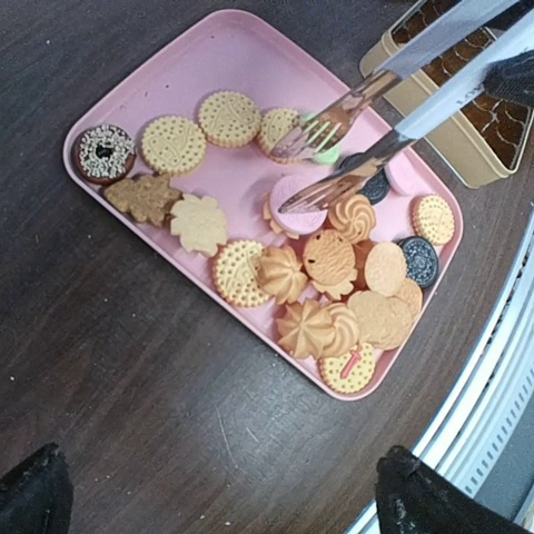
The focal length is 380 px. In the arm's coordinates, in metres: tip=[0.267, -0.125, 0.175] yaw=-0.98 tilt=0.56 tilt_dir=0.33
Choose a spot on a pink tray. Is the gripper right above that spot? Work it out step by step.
Pink tray: pixel (230, 50)
Going straight down, the gripper lands at: (185, 381)
Offset right in the picture ≈ 0.030 m
Offset up in the picture ≈ 0.273 m
Picture right, in the arm's axes = (cos(yaw), sin(yaw)) = (cos(-0.98), sin(-0.98)) = (0.557, -0.830)
Picture up, in the arm's axes = (-sin(yaw), cos(yaw)) = (0.830, 0.557)
Move = offset right × picture right + offset up × picture up = 0.030 × (0.557, -0.830) + 0.273 × (0.830, 0.557) = (0.243, 0.127) m
Goal = tip + move = (0.267, -0.125) + (0.243, 0.127) = (0.510, 0.002) m
Distance to move = √(0.243² + 0.127²) = 0.274 m
Lined up (within 0.02 m)? 0.274 ≥ 0.02, so no
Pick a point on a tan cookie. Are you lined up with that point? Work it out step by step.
Tan cookie: pixel (199, 221)
Going straight down, the gripper lands at: (185, 381)
Offset right in the picture ≈ 0.006 m
Offset up in the picture ≈ 0.110 m
Picture right, in the arm's axes = (cos(yaw), sin(yaw)) = (cos(-0.98), sin(-0.98)) = (0.557, -0.830)
Picture up, in the arm's axes = (-sin(yaw), cos(yaw)) = (0.830, 0.557)
Move = offset right × picture right + offset up × picture up = 0.006 × (0.557, -0.830) + 0.110 × (0.830, 0.557) = (0.095, 0.056) m
Goal = tip + move = (0.267, -0.125) + (0.095, 0.056) = (0.362, -0.069) m
Distance to move = √(0.095² + 0.056²) = 0.110 m
Lined up (within 0.02 m)? 0.110 ≥ 0.02, so no
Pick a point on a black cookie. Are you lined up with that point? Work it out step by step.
Black cookie: pixel (422, 256)
Going straight down, the gripper lands at: (185, 381)
Offset right in the picture ≈ 0.196 m
Offset up in the picture ≈ 0.096 m
Picture right, in the arm's axes = (cos(yaw), sin(yaw)) = (cos(-0.98), sin(-0.98)) = (0.557, -0.830)
Picture up, in the arm's axes = (-sin(yaw), cos(yaw)) = (0.830, 0.557)
Move = offset right × picture right + offset up × picture up = 0.196 × (0.557, -0.830) + 0.096 × (0.830, 0.557) = (0.189, -0.109) m
Goal = tip + move = (0.267, -0.125) + (0.189, -0.109) = (0.456, -0.234) m
Distance to move = √(0.189² + (-0.109)²) = 0.218 m
Lined up (within 0.02 m)? 0.218 ≥ 0.02, so no
